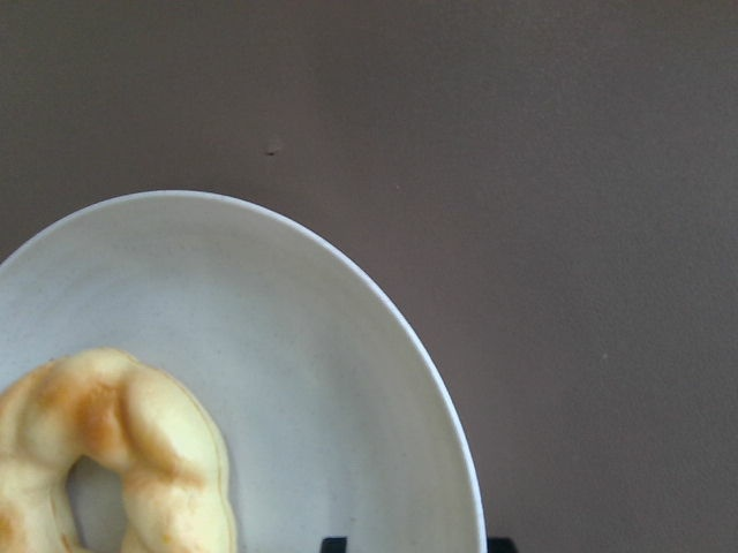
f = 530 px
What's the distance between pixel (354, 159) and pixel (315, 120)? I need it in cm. 2.0 cm
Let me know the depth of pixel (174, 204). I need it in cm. 17.0 cm
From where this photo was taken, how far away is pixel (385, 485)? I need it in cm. 15.6 cm
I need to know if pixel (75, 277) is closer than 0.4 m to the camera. Yes
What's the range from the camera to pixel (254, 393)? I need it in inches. 6.8 in
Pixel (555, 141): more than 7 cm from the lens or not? Yes
